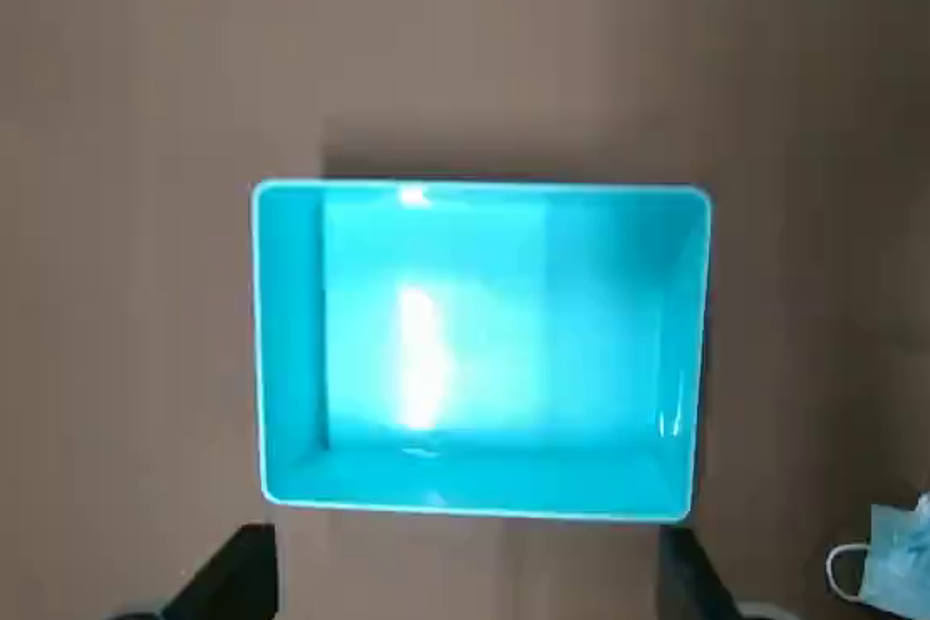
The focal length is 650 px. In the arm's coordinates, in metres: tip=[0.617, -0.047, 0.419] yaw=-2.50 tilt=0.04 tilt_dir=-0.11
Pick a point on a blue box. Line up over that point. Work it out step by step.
Blue box: at (478, 347)
Where the gripper would land: (518, 337)
Gap right in the picture ≈ -0.034 m
Gap up in the picture ≈ -0.009 m
Picture right, in the arm's axes = (cos(yaw), sin(yaw)) = (cos(-2.50), sin(-2.50)) = (-0.801, -0.598)
Picture up, in the arm's axes = (-sin(yaw), cos(yaw)) = (0.598, -0.801)
Move = gap right * picture right + gap up * picture up = -0.034 * (-0.801, -0.598) + (-0.009) * (0.598, -0.801) = (0.022, 0.028) m
New position = tip + move = (0.617, -0.047) + (0.022, 0.028) = (0.639, -0.019) m
Length of the move = sqrt(0.022^2 + 0.028^2) = 0.036 m
Lined up already (within 0.02 m)? 0.036 >= 0.02, so no
